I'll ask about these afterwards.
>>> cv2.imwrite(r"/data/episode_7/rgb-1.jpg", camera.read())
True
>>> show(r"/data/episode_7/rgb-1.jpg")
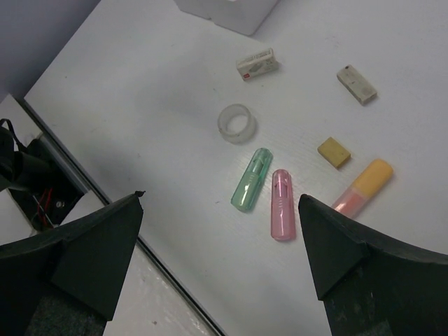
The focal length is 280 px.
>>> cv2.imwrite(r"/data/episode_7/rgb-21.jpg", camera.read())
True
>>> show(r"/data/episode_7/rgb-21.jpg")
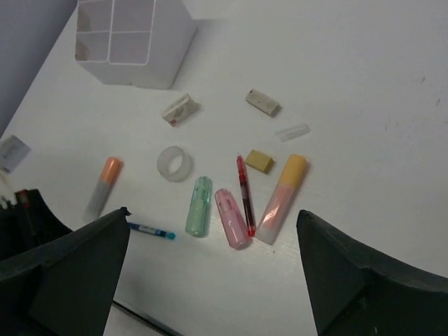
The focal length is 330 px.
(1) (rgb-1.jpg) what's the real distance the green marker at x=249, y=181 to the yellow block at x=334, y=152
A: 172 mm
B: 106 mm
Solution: B: 106 mm
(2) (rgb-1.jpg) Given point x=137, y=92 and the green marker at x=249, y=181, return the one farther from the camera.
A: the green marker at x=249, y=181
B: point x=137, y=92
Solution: B: point x=137, y=92
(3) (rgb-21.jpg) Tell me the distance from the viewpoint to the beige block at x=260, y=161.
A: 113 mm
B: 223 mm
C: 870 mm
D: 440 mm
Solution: D: 440 mm
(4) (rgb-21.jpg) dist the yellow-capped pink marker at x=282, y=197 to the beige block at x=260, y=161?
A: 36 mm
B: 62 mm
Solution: B: 62 mm
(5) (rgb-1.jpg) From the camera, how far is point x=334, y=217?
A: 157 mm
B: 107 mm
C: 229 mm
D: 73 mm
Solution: B: 107 mm
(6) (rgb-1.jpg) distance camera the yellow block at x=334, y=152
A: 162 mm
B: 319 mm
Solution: B: 319 mm
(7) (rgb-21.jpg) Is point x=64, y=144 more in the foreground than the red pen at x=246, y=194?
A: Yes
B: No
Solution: B: No
